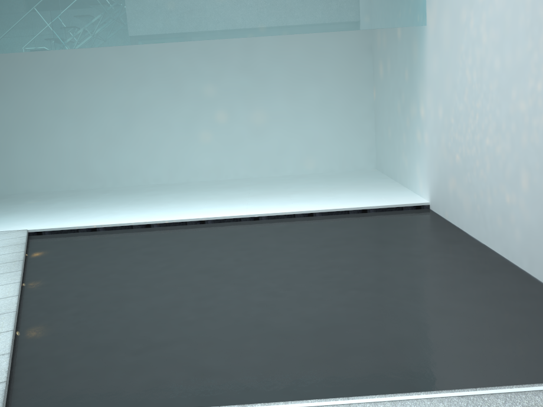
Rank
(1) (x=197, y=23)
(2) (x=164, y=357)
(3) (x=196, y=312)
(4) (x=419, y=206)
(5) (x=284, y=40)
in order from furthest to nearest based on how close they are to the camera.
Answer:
(5) (x=284, y=40), (4) (x=419, y=206), (1) (x=197, y=23), (3) (x=196, y=312), (2) (x=164, y=357)

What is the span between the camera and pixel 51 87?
6779 mm

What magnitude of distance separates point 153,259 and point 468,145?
2.43 metres

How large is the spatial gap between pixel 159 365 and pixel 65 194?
501 cm

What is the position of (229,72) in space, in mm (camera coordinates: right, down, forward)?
(-544, -1716, 6781)

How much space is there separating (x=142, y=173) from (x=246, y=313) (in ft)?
15.3

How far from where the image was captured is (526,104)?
9.55ft

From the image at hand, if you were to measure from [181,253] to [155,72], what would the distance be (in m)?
3.64

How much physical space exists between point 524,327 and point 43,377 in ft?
6.95

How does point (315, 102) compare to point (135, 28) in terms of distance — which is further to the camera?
point (315, 102)

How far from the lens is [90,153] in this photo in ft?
22.8

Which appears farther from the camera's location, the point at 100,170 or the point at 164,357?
the point at 100,170

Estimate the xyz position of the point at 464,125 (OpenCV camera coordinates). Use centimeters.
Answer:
(142, -58, 384)

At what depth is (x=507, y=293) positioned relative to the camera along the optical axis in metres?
2.78

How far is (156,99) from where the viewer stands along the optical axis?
6.84 meters

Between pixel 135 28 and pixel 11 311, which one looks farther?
pixel 135 28

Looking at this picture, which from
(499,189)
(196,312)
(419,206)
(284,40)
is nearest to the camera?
(196,312)

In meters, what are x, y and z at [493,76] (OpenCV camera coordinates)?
(1.41, -0.80, 3.30)

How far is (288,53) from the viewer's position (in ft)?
22.1

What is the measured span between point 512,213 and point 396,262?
760 millimetres

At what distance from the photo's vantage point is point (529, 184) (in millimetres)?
2954

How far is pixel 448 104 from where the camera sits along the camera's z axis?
412 centimetres

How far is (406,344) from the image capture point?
230 centimetres
